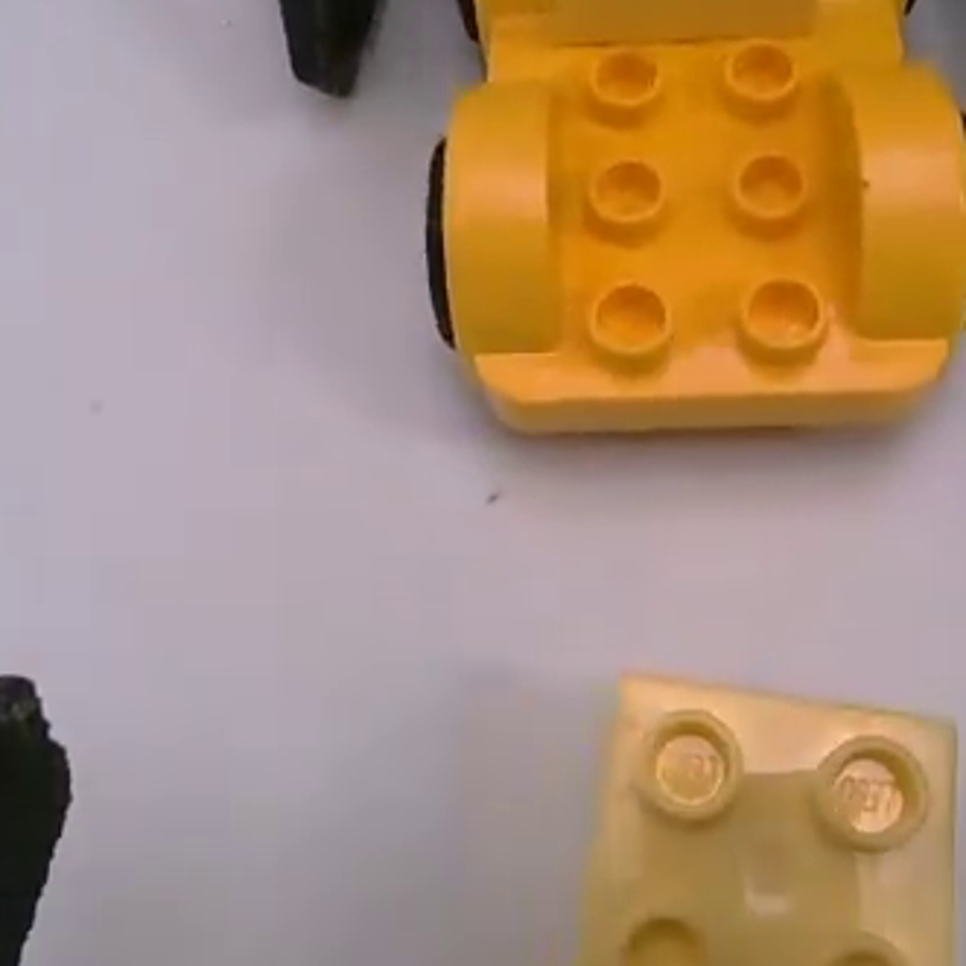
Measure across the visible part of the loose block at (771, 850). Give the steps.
True size ≈ 3.2 cm
Endpoints: (589, 848), (951, 853)
Apparent size = √((951 - 589)² + (853 - 848)²) = 362 px
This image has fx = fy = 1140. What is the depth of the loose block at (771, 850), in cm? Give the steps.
Distance from the camera = focal length · true size / apparent size = 1140 · 3.2 / 362 = 10.1 cm
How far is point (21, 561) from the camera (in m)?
0.141
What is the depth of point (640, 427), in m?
0.131
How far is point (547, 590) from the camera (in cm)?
13.4
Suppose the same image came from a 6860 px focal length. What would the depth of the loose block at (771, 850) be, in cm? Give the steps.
Distance from the camera = focal length · true size / apparent size = 6860 · 3.2 / 362 = 60.6 cm
